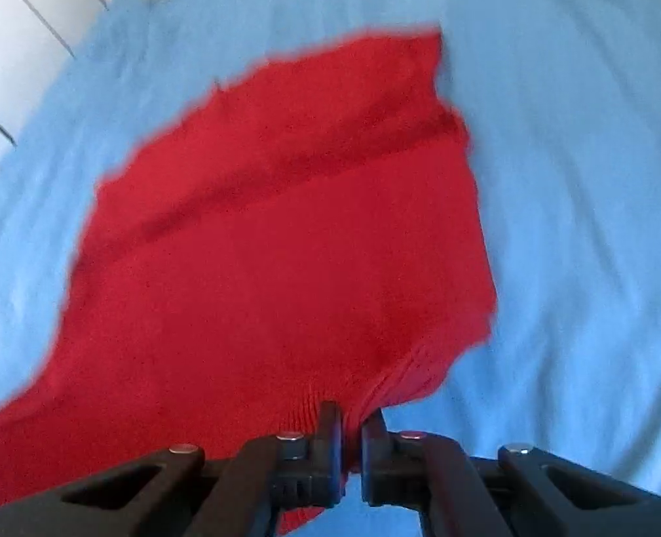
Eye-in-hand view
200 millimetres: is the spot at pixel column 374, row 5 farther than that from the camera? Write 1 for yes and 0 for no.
1
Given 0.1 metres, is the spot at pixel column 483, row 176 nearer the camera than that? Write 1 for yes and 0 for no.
0
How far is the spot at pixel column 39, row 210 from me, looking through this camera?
That's 68.8 centimetres.
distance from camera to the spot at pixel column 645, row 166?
25.4 centimetres, roughly.
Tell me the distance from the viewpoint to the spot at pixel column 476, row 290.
About 26.5 centimetres.
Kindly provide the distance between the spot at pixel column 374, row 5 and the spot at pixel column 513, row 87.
~27.1 centimetres
